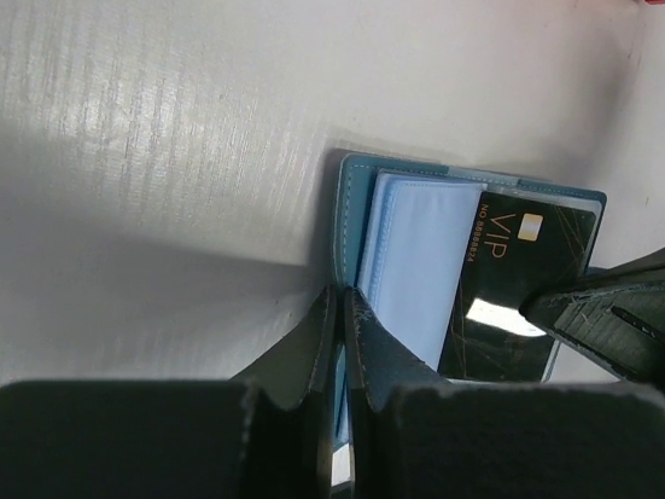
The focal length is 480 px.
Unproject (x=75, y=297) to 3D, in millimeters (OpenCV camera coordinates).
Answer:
(-57, 11, 107)

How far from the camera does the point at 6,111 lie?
8.8 cm

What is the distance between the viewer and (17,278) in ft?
0.322

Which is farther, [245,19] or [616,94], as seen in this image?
[616,94]

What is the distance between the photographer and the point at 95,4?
0.092 meters

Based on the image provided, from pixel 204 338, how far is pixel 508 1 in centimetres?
16.0

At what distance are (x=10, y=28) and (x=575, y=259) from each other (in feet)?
0.699

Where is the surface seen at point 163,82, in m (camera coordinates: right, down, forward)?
(-0.037, -0.037, 0.104)

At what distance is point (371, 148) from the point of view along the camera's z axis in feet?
0.494

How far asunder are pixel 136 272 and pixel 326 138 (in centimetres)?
6.3

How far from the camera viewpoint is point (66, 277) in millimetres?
104

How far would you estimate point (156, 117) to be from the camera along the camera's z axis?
0.106m

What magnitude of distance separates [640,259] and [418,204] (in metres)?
0.127

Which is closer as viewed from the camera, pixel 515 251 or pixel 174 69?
pixel 174 69

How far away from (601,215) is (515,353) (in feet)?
0.243

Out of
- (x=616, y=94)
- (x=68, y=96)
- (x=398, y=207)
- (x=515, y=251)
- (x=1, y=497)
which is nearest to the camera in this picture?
(x=1, y=497)

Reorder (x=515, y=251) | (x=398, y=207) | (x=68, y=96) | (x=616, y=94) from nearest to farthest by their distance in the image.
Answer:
(x=68, y=96) < (x=398, y=207) < (x=515, y=251) < (x=616, y=94)

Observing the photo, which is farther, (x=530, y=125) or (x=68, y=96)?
(x=530, y=125)

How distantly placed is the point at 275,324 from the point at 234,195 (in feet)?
0.147

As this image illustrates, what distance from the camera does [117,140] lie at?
10.2 cm

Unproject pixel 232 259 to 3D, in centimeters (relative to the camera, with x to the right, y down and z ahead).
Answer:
(-2.7, 0.3, 13.0)

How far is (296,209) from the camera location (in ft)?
0.456

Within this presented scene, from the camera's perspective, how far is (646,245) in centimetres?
38.2
